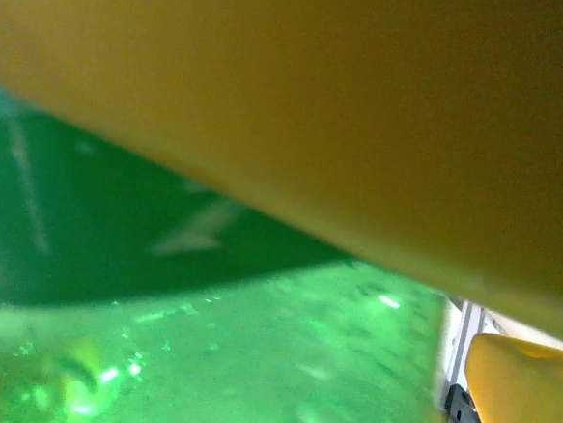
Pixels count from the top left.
Depth reading at point (522, 394), in centimetres?
7.3
Say which is nearer to the lens: point (544, 375) or point (461, 369).
point (544, 375)
Please compute the straight-line distance between point (522, 394) and point (550, 412). Measure in centimetres.
0.7
Let me know the depth of point (452, 371). Measure in centimetres.
55.4
